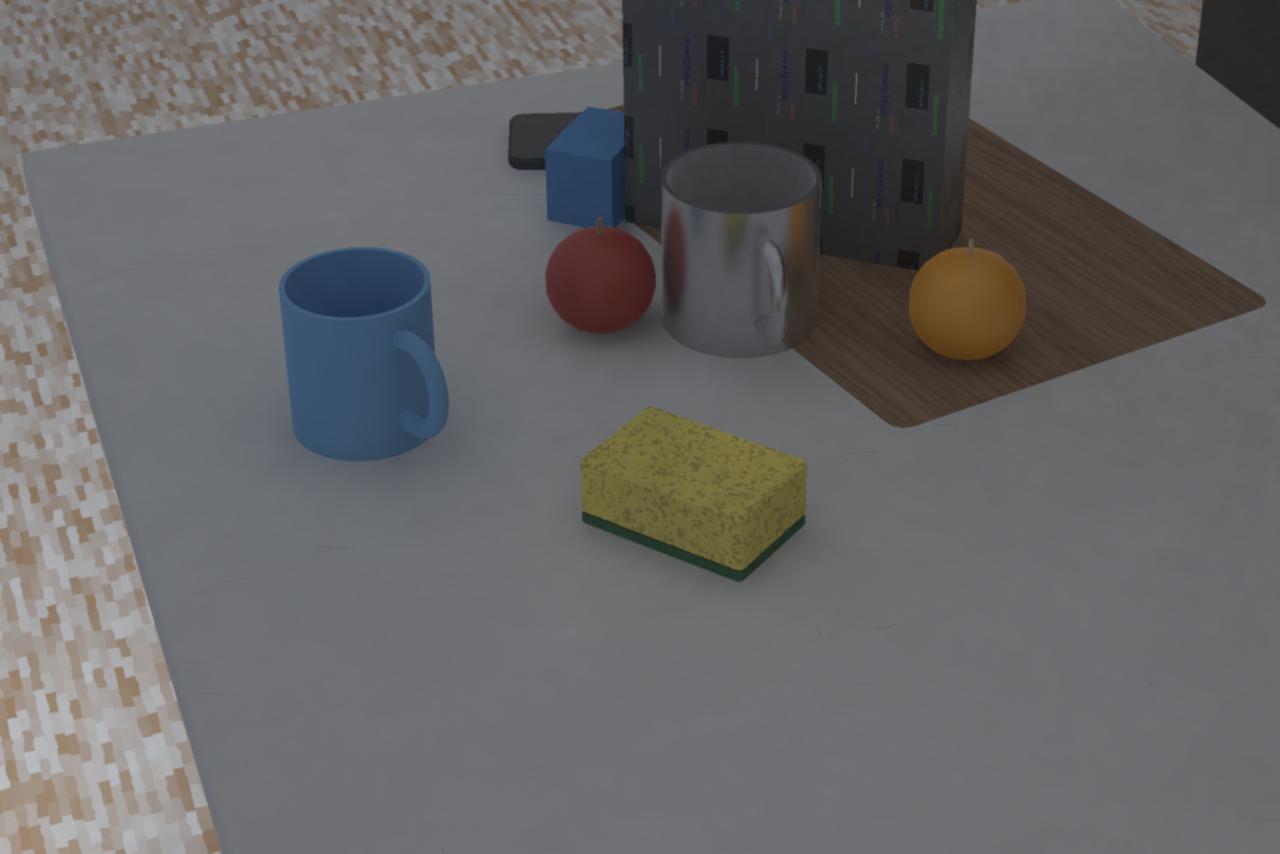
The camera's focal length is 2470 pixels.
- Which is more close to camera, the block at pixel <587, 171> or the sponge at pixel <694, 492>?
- The sponge.
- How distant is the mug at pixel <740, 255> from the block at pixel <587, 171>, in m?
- 0.18 m.
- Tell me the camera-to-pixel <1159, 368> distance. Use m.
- 1.37 m.
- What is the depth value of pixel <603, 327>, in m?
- 1.39 m.
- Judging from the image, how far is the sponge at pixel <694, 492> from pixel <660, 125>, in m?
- 0.35 m.
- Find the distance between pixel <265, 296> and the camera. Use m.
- 1.45 m.
